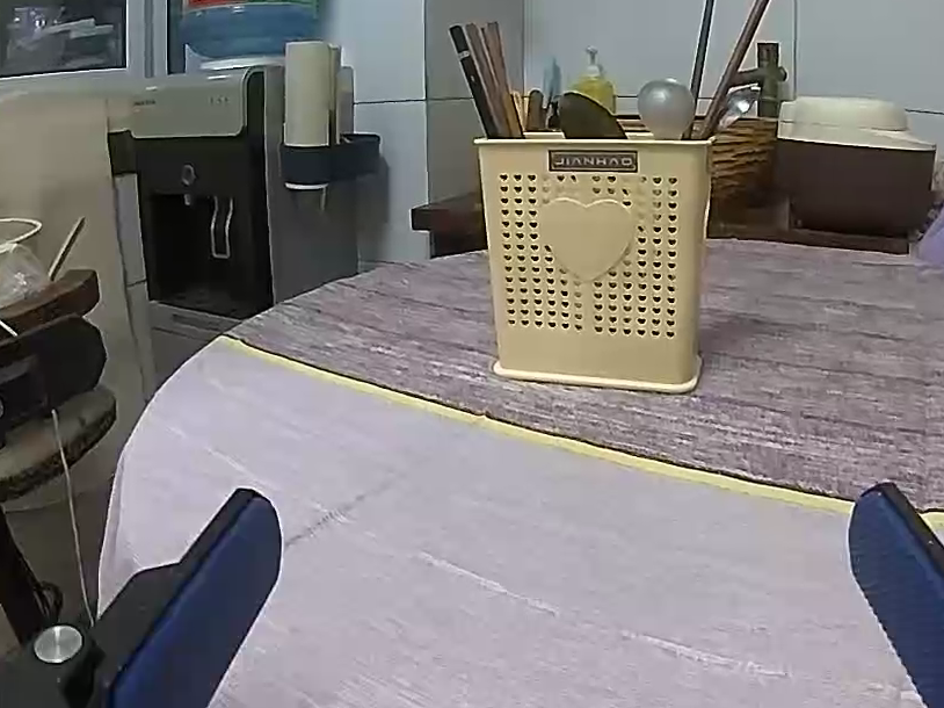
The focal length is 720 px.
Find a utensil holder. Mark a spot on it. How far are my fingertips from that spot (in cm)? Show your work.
Where the fingertips would meet: at (571, 486), depth ≈ 12.9 cm
Utensil holder: at (592, 229), depth ≈ 42.2 cm
Ahead = object depth − fingertip depth = 42.2 − 12.9 = 29.3 cm
Right of the fingertips ≈ 1.5 cm
Down from the fingertips ≈ -7.2 cm
Total distance = √(ahead² + right² + down²) = √(29.3² + 1.5² + (-7.2)²) = 30.2 cm
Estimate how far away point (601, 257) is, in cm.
42.6
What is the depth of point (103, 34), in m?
1.089
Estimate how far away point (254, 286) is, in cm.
109.7
